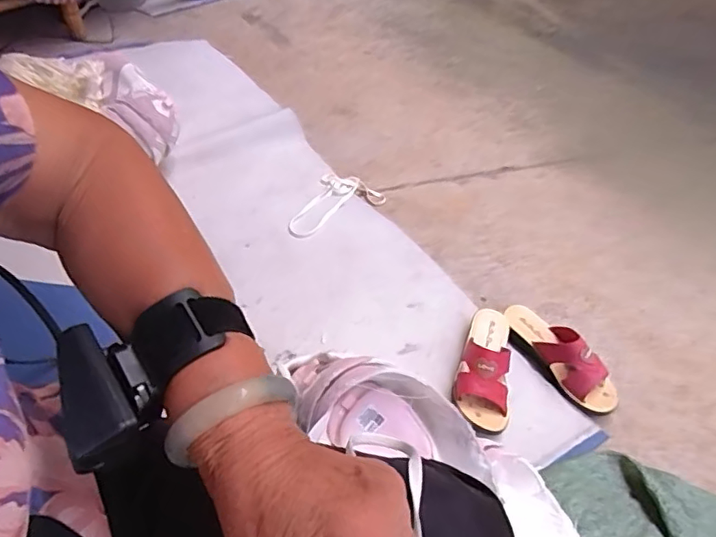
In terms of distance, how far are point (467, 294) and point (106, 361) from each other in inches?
34.20

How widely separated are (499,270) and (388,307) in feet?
0.854

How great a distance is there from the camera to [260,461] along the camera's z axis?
229 millimetres

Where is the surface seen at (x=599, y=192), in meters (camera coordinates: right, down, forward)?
(0.600, -0.189, 1.393)

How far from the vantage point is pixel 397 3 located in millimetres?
2049

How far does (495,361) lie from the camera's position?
85.6cm

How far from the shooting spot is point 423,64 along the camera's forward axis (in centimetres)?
170.0

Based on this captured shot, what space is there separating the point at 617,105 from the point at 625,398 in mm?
1195

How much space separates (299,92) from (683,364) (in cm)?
110.1

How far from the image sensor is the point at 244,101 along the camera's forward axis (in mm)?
1501

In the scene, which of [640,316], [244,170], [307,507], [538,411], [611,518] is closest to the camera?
[307,507]

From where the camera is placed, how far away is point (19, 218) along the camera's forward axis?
0.278 m

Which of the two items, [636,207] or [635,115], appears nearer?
[636,207]

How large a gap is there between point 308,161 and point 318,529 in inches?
45.30

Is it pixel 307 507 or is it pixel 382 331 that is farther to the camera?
pixel 382 331

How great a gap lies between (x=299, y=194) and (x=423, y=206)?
10.97 inches

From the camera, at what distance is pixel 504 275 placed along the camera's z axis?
3.642 feet

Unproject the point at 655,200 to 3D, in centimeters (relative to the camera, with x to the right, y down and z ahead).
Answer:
(75.6, -17.4, 142.8)

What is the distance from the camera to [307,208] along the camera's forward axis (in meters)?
1.186

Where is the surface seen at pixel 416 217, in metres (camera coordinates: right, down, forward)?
(0.126, -0.111, 1.196)

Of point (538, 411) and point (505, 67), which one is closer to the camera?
point (538, 411)

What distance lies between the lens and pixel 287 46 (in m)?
1.761

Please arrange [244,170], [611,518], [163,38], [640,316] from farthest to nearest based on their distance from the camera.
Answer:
[163,38] > [244,170] > [640,316] > [611,518]
